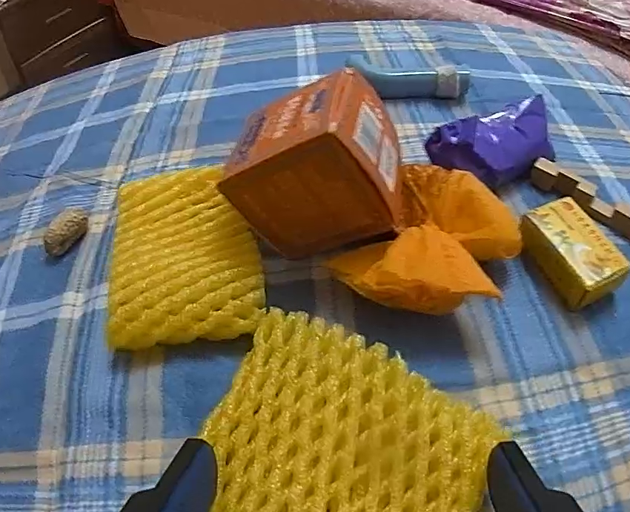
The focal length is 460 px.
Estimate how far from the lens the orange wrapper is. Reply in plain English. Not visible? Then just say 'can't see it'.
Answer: Around 14.3 cm.
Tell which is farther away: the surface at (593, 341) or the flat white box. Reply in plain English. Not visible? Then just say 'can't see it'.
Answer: can't see it
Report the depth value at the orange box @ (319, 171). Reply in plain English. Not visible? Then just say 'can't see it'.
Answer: Estimated at 13.8 cm.
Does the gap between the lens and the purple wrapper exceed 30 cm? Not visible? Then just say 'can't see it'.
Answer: no
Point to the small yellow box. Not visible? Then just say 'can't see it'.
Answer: (574, 253)
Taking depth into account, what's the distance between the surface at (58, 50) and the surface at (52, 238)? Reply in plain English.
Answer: 151.2 cm
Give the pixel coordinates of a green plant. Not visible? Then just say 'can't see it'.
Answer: can't see it
